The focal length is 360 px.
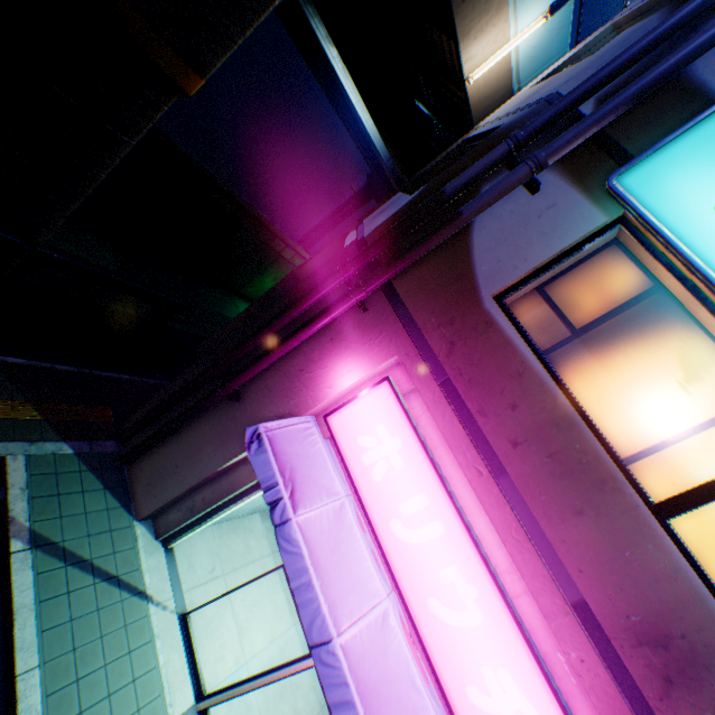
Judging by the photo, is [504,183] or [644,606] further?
[504,183]

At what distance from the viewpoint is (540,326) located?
4646mm

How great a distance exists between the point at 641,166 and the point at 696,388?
2.47 metres

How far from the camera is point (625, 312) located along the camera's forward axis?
4278mm

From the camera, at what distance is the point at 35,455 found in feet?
18.0

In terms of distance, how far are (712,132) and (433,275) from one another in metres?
3.08

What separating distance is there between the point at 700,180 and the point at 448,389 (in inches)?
129

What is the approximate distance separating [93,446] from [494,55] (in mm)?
11280

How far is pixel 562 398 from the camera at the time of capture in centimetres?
384

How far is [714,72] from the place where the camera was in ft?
12.6

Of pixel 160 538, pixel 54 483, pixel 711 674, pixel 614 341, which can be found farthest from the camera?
pixel 160 538

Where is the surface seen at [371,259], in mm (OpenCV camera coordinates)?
(195, -1337, 4878)

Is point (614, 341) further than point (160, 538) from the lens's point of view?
No

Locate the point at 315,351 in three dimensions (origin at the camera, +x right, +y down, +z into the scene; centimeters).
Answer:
(-62, -9, 531)

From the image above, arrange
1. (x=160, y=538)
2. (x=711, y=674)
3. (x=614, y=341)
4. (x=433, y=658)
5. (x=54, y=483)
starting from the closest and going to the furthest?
1. (x=711, y=674)
2. (x=433, y=658)
3. (x=614, y=341)
4. (x=54, y=483)
5. (x=160, y=538)

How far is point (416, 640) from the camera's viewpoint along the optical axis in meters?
4.44

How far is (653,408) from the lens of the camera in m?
3.99

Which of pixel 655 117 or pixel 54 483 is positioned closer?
pixel 655 117

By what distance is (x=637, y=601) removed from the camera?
327cm

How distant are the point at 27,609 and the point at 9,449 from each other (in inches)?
85.6

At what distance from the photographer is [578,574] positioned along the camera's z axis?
11.4 ft

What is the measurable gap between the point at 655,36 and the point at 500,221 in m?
2.29

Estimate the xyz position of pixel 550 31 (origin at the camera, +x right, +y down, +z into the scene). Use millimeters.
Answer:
(4302, -7240, 7960)
